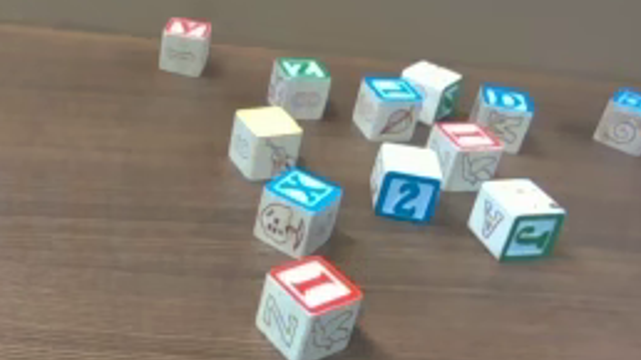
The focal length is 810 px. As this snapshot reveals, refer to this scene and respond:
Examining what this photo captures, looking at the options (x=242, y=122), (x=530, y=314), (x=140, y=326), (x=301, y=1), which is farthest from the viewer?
(x=301, y=1)

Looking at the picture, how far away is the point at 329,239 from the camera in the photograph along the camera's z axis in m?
0.431

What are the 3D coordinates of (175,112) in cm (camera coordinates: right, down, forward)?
(-9.3, -4.3, 51.0)

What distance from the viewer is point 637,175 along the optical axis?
57.1 centimetres

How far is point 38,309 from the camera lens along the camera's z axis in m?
0.336

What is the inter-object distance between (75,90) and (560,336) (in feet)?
1.024

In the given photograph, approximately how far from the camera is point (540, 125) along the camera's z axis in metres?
0.605

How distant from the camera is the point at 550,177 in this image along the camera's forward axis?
1.779 feet

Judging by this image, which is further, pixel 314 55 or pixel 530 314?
pixel 314 55

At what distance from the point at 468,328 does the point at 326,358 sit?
7.6 centimetres

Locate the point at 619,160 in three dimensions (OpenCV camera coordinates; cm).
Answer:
(18.9, -1.4, 58.4)

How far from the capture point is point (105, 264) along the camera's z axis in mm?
373

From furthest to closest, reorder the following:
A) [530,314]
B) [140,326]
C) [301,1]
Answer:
[301,1], [530,314], [140,326]

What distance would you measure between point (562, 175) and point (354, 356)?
0.795 feet

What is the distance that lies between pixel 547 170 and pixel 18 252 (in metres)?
0.337

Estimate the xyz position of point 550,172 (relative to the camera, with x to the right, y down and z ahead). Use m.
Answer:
(0.138, -0.005, 0.549)

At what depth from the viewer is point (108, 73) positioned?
53.8 centimetres

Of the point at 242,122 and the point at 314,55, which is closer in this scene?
the point at 242,122

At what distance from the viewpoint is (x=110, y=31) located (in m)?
0.599

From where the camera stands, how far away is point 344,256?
42.1 cm

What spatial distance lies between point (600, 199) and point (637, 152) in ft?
0.262

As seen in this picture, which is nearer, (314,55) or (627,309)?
(627,309)

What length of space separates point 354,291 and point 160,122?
20.2 cm
